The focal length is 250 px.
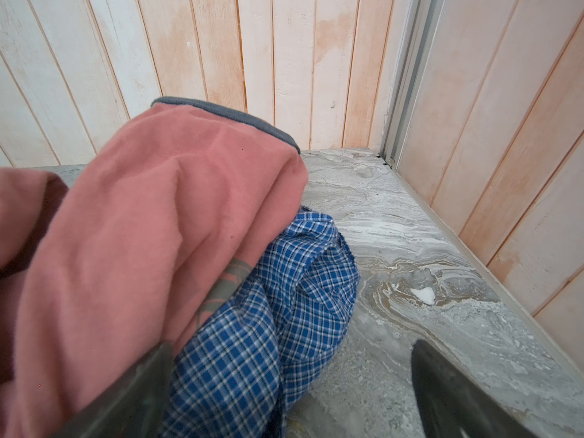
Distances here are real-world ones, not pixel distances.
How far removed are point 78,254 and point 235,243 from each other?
2.27 inches

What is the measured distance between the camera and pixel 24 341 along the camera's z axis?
0.073 metres

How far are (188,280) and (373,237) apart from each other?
0.236 meters

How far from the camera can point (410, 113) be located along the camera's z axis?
17.54 inches

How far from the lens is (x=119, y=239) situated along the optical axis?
9.0cm

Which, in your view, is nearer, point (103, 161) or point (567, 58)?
point (103, 161)

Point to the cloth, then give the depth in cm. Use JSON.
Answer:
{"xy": [290, 288], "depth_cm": 14.0}

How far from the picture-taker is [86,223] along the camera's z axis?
92 millimetres

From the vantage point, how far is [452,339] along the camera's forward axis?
0.203 metres

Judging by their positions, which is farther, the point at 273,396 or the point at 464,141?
the point at 464,141

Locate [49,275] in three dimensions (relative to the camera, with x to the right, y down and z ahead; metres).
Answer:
(-0.079, 0.017, 0.080)

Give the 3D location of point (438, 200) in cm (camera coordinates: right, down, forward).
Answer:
(24.3, -2.8, 40.4)

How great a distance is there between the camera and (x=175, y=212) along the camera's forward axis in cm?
9.9

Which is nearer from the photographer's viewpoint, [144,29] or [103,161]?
[103,161]

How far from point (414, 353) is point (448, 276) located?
19.4cm

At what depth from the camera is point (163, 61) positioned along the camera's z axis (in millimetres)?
382

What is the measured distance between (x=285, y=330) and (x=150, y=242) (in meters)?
0.100

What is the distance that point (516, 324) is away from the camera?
0.213 meters
